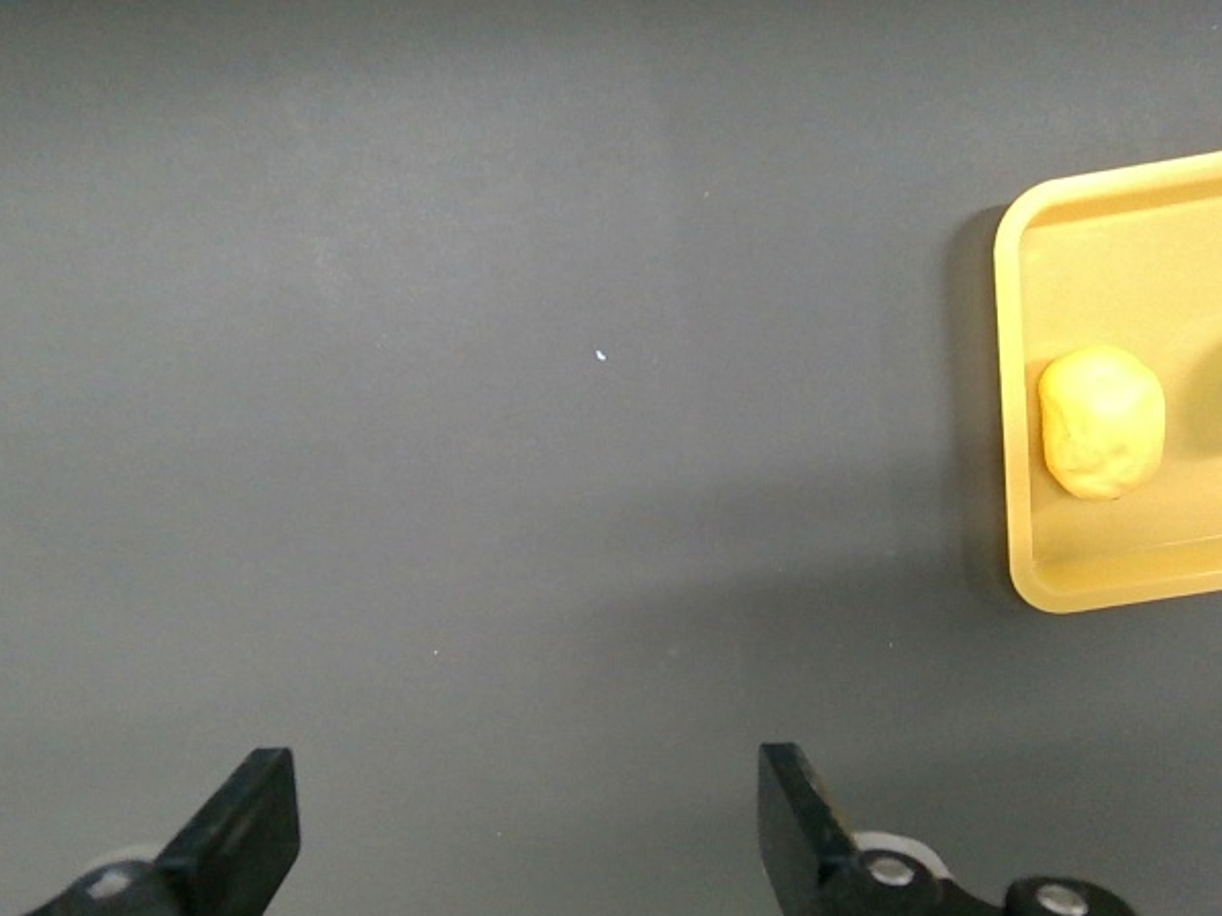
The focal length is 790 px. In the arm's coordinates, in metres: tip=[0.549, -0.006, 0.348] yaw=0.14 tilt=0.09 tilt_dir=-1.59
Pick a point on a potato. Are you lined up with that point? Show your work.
Potato: pixel (1102, 419)
Spot straight below the gripper: (571, 497)
Offset right in the picture ≈ 0.306 m
Offset up in the picture ≈ 0.049 m
Picture right, in the arm's axes = (cos(yaw), sin(yaw)) = (cos(0.14), sin(0.14)) = (0.990, 0.140)
Picture up, in the arm's axes = (-sin(yaw), cos(yaw)) = (-0.140, 0.990)
Move = offset right * picture right + offset up * picture up = 0.306 * (0.990, 0.140) + 0.049 * (-0.140, 0.990) = (0.296, 0.091) m
Goal = tip + move = (0.549, -0.006) + (0.296, 0.091) = (0.845, 0.085) m
Distance to move = sqrt(0.296^2 + 0.091^2) = 0.310 m
Lined up (within 0.02 m)? 0.310 >= 0.02, so no
